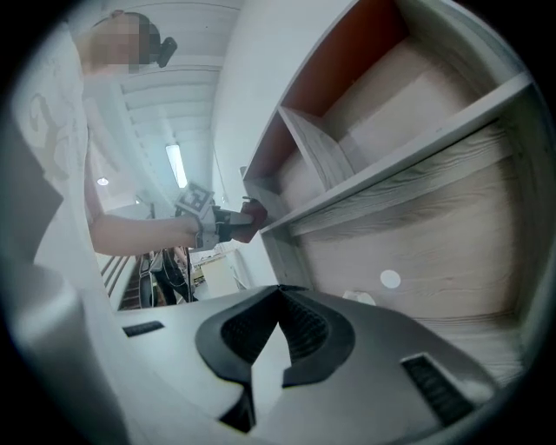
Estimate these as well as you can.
[request] i need the depth for the point at (213, 127)
[reply] 1457 millimetres from the camera.
[request] Compute the depth of the point at (173, 163) in camera coordinates.
[reply] About 1600 millimetres.
[request] Pick the farther one: the point at (287, 150) or the point at (306, 206).
[reply] It would be the point at (287, 150).
[request] does the point at (262, 208) sit further than 500 millimetres away from the lens
(yes/no)
[reply] No.
[request] How far does the point at (183, 216) lie from the point of view of this shot?
[reply] Estimated at 256 millimetres.
[request] what is distance between the point at (262, 208) and the point at (287, 150)
[reply] That's roughly 202 millimetres.
